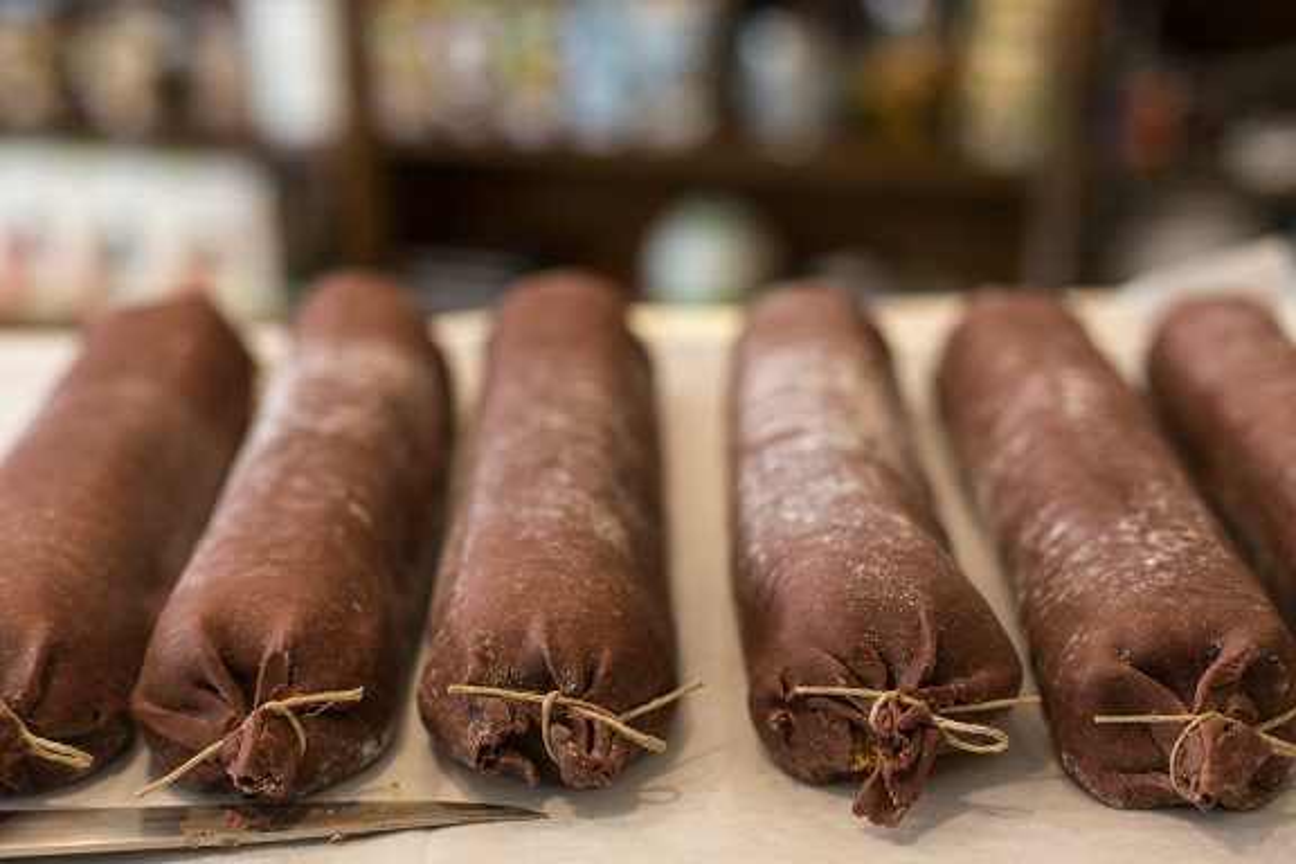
Tell me how wide the chocolate sausage roll near (844, 559) is. 56 millimetres, roughly.
So how far away from us is the natural twine tie near (583, 709) in this picture? The natural twine tie near (583, 709) sits about 595 millimetres away.
How much distance separates the camera from the chocolate sausage roll near (844, 559)? Maybe 624 millimetres.
